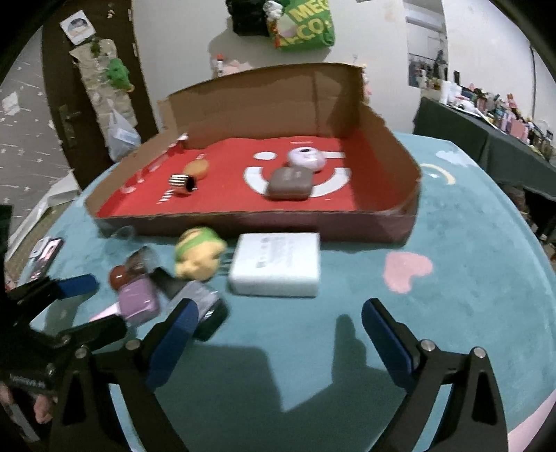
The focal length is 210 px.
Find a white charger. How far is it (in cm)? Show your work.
Location: (275, 264)
Edges: (231, 263), (320, 265)
Apparent span = √((320 - 231)² + (265 - 263)²) = 89 px
Actual span ≈ 5.9 cm
Depth = focal length · actual span / apparent span = 210 · 5.9 / 89 = 13.9 cm
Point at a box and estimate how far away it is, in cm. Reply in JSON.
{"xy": [305, 104], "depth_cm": 30.4}
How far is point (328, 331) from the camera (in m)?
0.124
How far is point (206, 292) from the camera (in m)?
0.134
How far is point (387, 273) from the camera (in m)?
0.147
